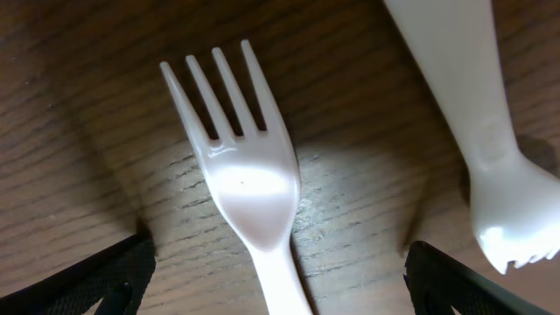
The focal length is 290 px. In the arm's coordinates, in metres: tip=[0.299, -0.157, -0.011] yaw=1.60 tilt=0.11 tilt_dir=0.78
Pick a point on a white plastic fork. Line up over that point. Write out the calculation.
White plastic fork: at (248, 162)
Going straight down, the gripper lands at: (276, 259)
Offset right in the image ≈ -0.007 m
Offset up in the image ≈ 0.039 m
Image right, in the arm's axes = (cos(yaw), sin(yaw)) = (cos(1.60), sin(1.60)) = (-0.029, 1.000)
Image up, in the arm's axes = (-sin(yaw), cos(yaw)) = (-1.000, -0.029)
Move = offset right × image right + offset up × image up = -0.007 × (-0.029, 1.000) + 0.039 × (-1.000, -0.029) = (-0.039, -0.008) m
Target = tip + move = (0.299, -0.157) + (-0.039, -0.008) = (0.260, -0.165) m
Length of the move = √((-0.039)² + (-0.008)²) = 0.040 m
Lined up before the move (within 0.02 m)? 0.040 ≥ 0.02, so no
